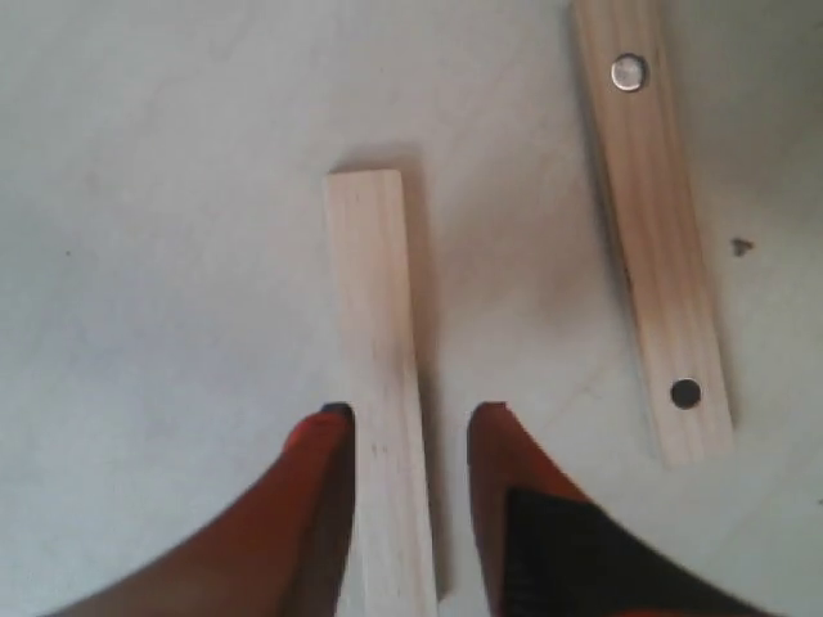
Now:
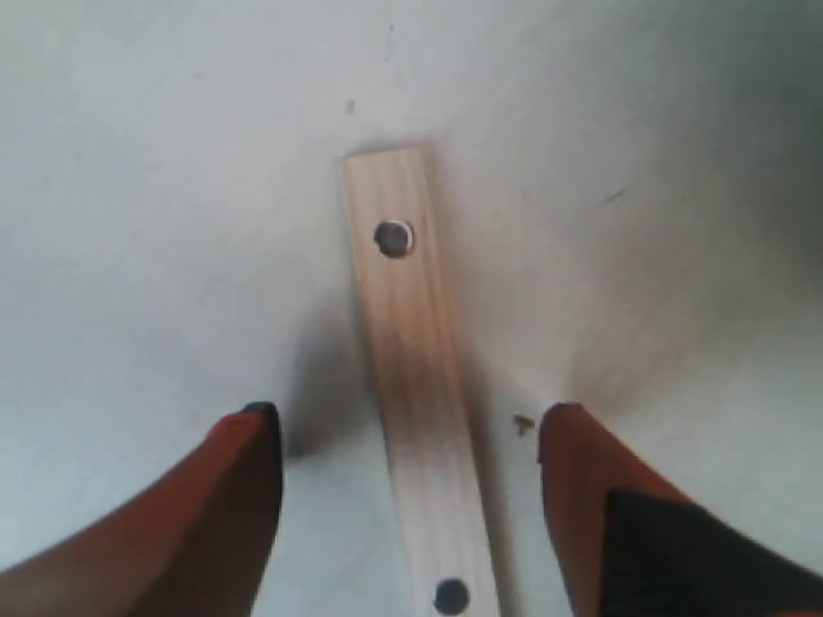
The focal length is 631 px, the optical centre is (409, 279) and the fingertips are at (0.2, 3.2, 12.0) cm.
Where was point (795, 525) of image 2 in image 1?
out of view
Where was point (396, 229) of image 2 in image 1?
[631, 62]
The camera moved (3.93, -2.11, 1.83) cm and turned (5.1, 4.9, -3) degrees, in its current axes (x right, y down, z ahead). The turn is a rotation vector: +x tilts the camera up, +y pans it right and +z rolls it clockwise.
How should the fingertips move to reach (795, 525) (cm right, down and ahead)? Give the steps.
In image 1: out of view, so can't triangulate
Estimated depth ≈ 14.2 cm
Right of the camera = (x - centre x) × depth / focal length = (795 - 409) × 14.2 / 631 = 8.7 cm
Down from the camera = (y - centre y) × depth / focal length = (525 - 279) × 14.2 / 631 = 5.5 cm
Offset = (right, down, depth) - fingertips = (8.7, 5.5, 14.2) - (0.2, 3.2, 12.0) = (8.5, 2.3, 2.2) cm
Would the fingertips close on that exact spot? no
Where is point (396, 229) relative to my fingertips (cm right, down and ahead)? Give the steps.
In image 1: (631, 62)
Lens distortion: small
Corrected for the turn = (631, 62) rotated by (-5.1, -4.9, 3) degrees = (576, 138)
Disparity in x = 576 - 396 = 180 px
Pixels from centre = 576 - 409 = 167 px
Depth = (focal length × move right - pixels from centre × move ahead) / disparity = (631 × 3.93 - 167 × 1.83) / 180 = (2479.83 - 305.61) / 180 = 2174.22 / 180 = 12.1 cm
Right of the camera = (x - centre x) × depth / focal length = (396 - 409) × 12.1 / 631 = -0.2 cm
Down from the camera = (y - centre y) × depth / focal length = (229 - 279) × 12.1 / 631 = -1.0 cm
Offset = (right, down, depth) - fingertips = (-0.2, -1.0, 12.1) - (0.2, 3.2, 12.0) = (-0.4, -4.2, 0.1) cm
Would the fingertips close on that exact spot? no
